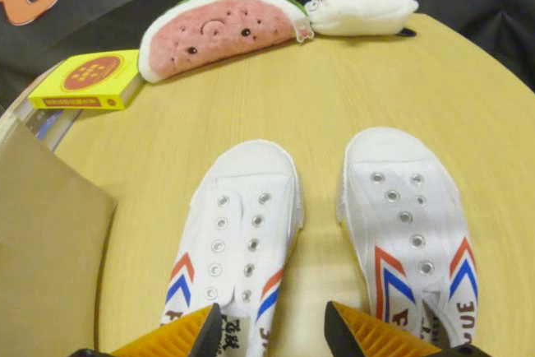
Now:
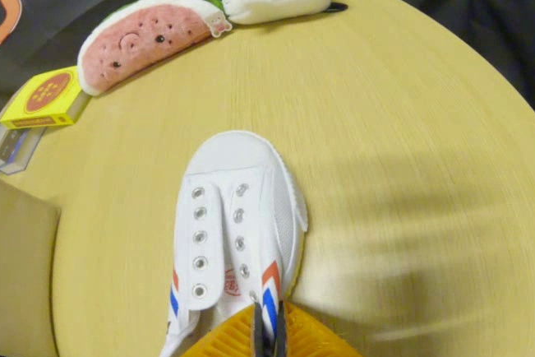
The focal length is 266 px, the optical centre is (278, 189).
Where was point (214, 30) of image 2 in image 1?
[298, 34]
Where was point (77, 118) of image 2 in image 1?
[129, 104]
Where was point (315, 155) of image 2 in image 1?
[446, 156]
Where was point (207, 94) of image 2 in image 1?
[317, 92]
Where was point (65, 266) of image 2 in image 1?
[128, 270]
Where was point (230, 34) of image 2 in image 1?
[312, 42]
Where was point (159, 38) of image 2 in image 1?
[245, 31]
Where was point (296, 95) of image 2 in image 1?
[411, 104]
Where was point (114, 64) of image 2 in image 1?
[190, 50]
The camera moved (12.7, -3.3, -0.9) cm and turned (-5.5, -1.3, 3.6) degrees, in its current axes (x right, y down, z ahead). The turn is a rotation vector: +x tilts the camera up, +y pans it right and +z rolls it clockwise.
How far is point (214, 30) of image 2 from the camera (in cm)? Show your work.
Same point in image 1: (298, 34)
Lens distortion: too large to triangulate
Estimated depth ≈ 34.7 cm
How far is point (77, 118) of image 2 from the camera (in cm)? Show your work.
Same point in image 1: (129, 104)
Lens distortion: too large to triangulate
Estimated depth ≈ 39.3 cm
